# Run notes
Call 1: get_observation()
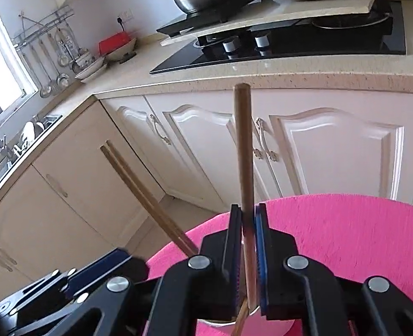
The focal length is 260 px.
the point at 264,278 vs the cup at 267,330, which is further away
The cup at 267,330

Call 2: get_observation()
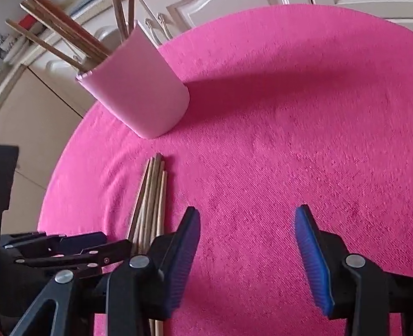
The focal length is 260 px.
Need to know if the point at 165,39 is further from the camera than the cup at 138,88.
Yes

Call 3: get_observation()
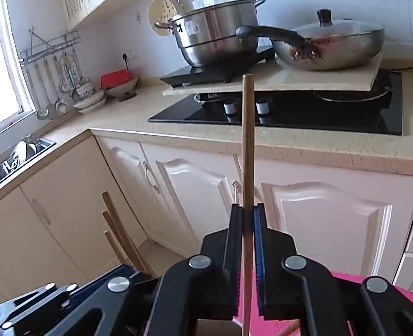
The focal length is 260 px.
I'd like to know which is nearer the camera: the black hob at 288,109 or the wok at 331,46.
The wok

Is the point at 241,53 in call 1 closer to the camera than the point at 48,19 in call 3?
Yes

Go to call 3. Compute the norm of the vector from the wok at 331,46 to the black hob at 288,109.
194 millimetres

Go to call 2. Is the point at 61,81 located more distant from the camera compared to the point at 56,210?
Yes

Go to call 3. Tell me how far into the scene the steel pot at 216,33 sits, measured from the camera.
698 millimetres

